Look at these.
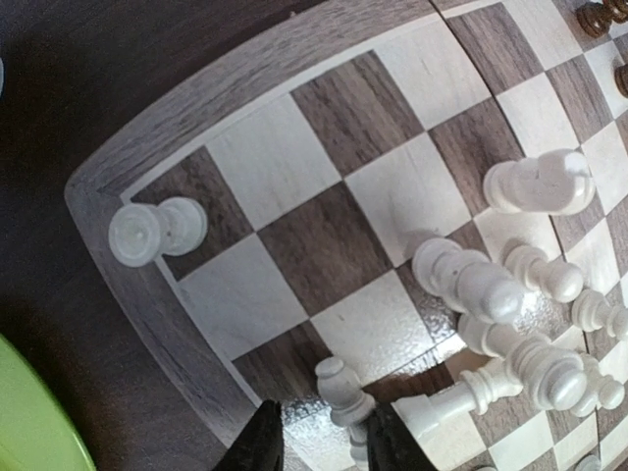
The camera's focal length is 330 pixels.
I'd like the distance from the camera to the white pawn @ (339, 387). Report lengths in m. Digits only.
0.095
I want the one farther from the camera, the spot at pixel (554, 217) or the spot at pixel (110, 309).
spot at pixel (110, 309)
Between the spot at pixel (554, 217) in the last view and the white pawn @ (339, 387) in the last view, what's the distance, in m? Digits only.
0.094
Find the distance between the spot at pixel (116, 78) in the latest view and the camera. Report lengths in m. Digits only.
0.110
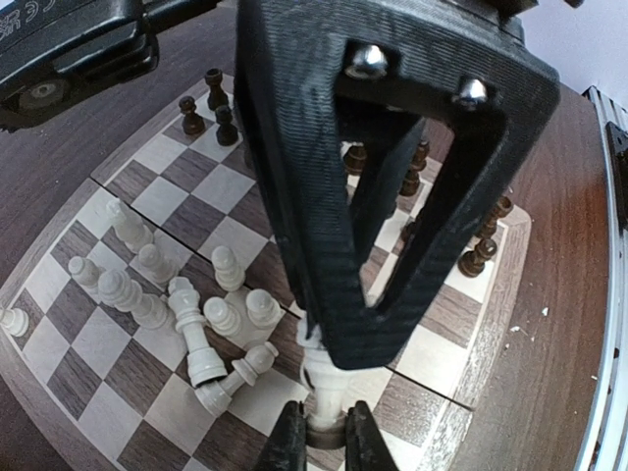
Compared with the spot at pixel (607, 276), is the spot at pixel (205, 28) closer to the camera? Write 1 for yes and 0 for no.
0
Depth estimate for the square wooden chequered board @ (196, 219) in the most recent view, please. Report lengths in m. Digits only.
0.184
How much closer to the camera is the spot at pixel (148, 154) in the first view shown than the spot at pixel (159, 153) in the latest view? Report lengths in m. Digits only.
0.116
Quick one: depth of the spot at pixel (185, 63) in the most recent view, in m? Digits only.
0.304
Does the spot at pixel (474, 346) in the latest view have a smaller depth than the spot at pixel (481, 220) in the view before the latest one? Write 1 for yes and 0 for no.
0
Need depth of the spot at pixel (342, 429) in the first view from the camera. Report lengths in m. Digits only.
0.104
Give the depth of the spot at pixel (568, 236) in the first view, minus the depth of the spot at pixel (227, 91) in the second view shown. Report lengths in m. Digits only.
-0.144
